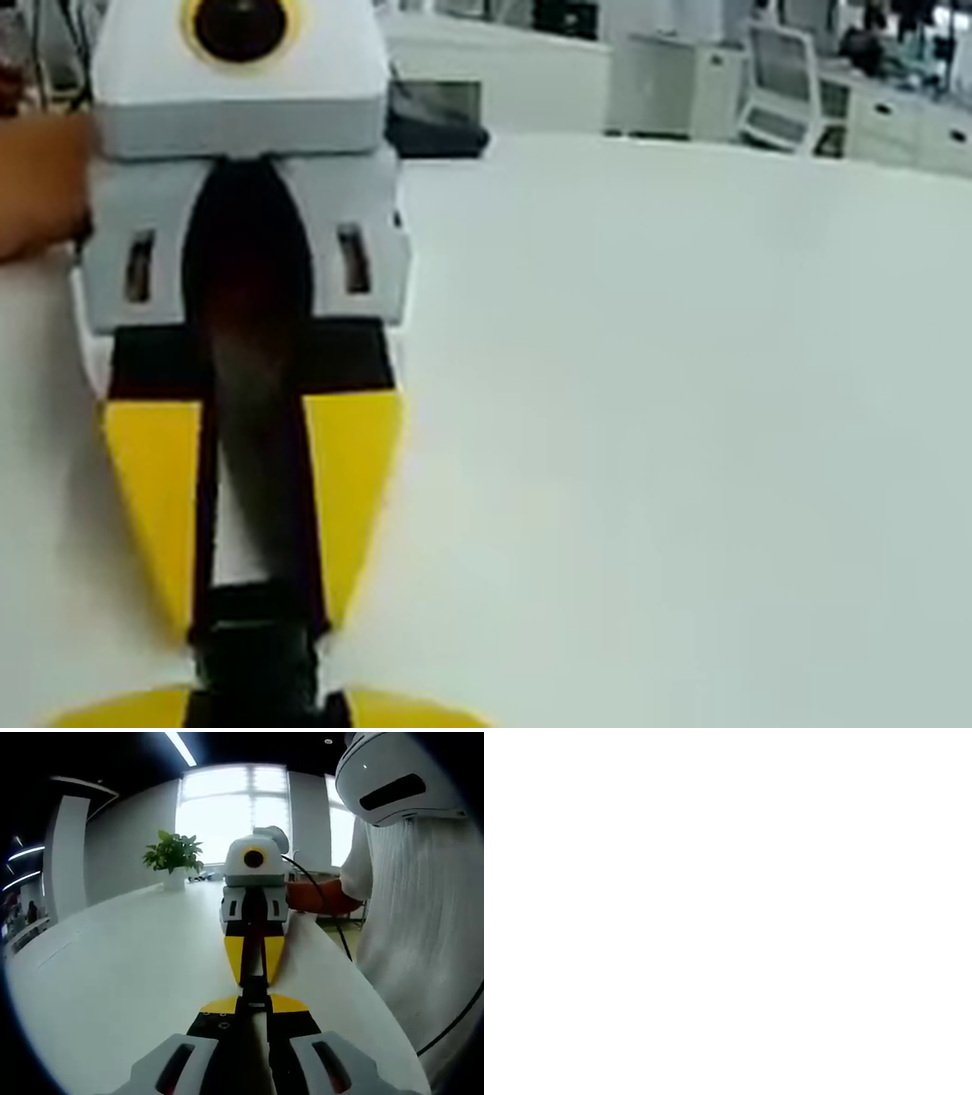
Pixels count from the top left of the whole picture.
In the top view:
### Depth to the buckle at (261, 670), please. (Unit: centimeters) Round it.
12cm

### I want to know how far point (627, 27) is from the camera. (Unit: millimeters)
4527mm

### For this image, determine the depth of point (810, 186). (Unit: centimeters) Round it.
64cm

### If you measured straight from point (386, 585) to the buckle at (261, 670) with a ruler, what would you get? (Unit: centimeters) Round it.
4cm

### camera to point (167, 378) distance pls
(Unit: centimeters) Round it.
15cm

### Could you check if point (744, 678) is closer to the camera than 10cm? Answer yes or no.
no

